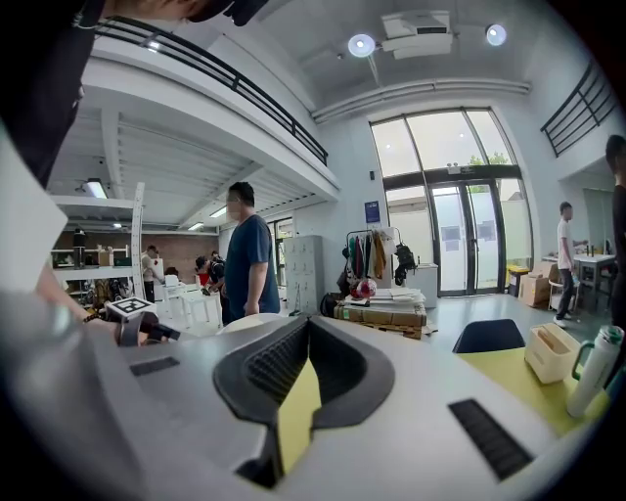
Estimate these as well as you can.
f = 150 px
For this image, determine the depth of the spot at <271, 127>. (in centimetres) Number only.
144.1

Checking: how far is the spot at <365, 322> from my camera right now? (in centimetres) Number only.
184.3

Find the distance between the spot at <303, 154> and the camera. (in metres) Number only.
2.009

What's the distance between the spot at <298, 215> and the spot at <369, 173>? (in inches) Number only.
80.5

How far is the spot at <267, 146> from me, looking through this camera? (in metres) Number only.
1.515

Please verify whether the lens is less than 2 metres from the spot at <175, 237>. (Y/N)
N.

